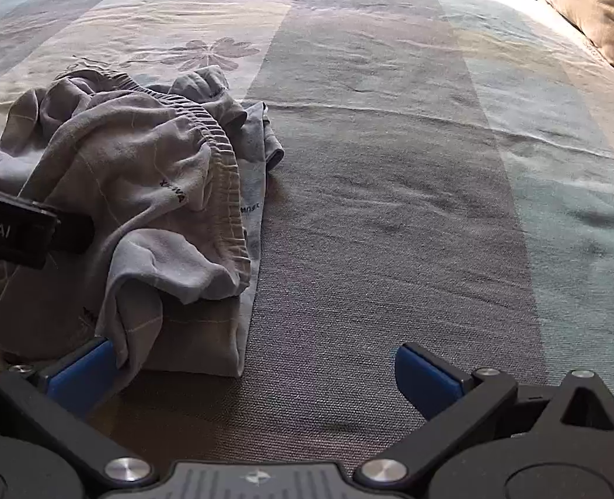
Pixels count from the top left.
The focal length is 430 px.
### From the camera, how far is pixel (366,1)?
approx. 61.9 cm

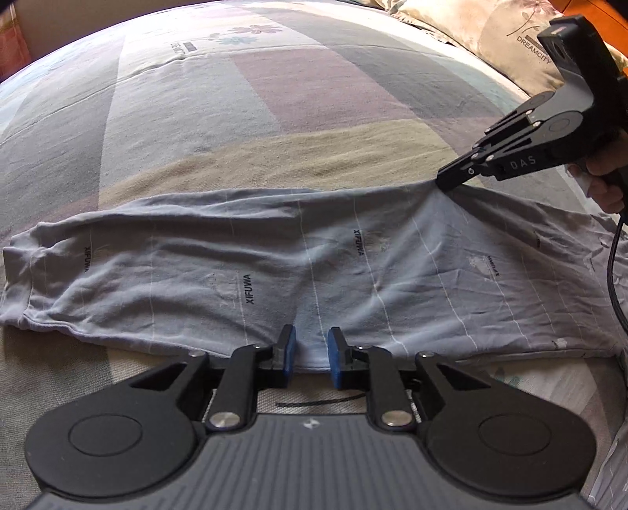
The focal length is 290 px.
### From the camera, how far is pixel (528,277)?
approx. 19.1 cm

